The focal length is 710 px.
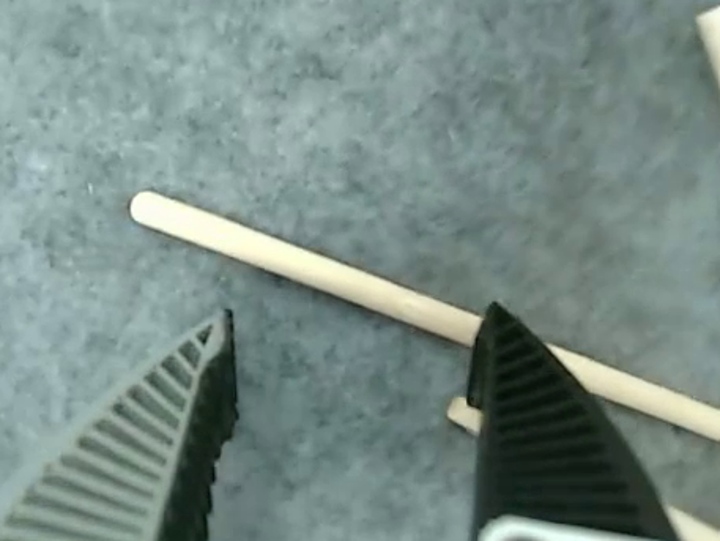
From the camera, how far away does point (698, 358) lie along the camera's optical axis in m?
0.143

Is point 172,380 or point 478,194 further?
point 478,194

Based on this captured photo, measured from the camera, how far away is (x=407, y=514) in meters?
0.137

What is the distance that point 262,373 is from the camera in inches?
5.01

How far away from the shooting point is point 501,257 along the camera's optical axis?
0.132 m

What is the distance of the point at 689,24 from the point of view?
5.20 inches

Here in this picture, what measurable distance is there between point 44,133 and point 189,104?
0.024m

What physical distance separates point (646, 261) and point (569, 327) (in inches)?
0.75

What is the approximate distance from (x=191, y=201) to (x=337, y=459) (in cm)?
5.4

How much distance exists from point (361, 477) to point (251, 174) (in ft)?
0.195

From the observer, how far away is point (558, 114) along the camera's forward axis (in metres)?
0.130

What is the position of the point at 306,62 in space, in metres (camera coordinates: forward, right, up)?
(0.120, -0.009, 0.036)

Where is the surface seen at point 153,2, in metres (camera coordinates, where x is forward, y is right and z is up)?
(0.114, -0.034, 0.044)

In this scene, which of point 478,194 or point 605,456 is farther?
point 478,194

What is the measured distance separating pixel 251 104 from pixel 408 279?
0.137 feet

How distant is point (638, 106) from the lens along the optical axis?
0.132 meters

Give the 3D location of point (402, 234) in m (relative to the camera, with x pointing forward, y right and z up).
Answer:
(0.128, 0.008, 0.007)

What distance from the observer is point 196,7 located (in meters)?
0.116

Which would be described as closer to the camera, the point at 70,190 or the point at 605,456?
the point at 605,456

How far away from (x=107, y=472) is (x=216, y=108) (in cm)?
6.1

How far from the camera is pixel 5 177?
4.50 inches
